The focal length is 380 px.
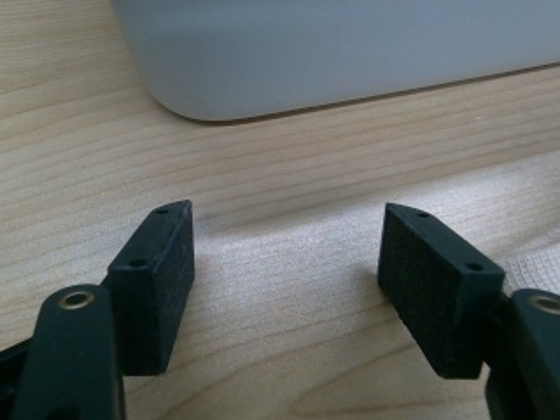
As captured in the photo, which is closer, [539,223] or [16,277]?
[16,277]

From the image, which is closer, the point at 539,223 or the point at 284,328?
the point at 284,328

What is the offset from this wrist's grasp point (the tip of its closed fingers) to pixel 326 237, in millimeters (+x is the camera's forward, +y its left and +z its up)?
(3, -13, -1)

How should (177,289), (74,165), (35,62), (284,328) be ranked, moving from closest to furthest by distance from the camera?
1. (177,289)
2. (284,328)
3. (74,165)
4. (35,62)

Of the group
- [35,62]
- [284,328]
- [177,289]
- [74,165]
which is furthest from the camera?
[35,62]

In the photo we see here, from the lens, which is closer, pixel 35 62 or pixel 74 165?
pixel 74 165

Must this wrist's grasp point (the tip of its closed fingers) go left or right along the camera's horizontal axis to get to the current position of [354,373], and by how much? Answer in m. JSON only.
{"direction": "right", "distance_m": 0.018}

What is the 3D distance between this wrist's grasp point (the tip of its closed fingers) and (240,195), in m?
0.021

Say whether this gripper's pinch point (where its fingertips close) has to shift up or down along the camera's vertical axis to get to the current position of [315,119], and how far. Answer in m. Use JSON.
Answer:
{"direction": "up", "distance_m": 0.041}

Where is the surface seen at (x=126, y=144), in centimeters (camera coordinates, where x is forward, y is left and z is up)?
(12.9, 5.4, 2.3)

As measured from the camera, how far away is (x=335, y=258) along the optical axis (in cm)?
11.4

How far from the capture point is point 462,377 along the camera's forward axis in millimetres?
74

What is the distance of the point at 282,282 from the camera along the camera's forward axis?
0.109m

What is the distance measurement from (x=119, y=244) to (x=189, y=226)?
34 mm

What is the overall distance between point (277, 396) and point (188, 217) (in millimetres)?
49

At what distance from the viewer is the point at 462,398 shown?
0.320 ft

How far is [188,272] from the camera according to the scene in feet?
0.296

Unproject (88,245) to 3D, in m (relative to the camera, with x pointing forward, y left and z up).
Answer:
(0.110, 0.058, -0.011)

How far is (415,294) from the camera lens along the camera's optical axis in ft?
0.269

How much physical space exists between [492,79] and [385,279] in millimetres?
106

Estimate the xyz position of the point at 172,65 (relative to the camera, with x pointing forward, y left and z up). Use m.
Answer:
(0.114, 0.033, 0.044)

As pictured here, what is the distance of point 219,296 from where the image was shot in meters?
0.105

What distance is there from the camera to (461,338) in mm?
71

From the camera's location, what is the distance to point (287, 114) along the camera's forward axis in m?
0.141

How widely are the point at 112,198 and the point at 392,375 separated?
0.096 metres

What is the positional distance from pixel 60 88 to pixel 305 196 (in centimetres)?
10.4

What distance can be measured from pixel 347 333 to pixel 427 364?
0.071 ft
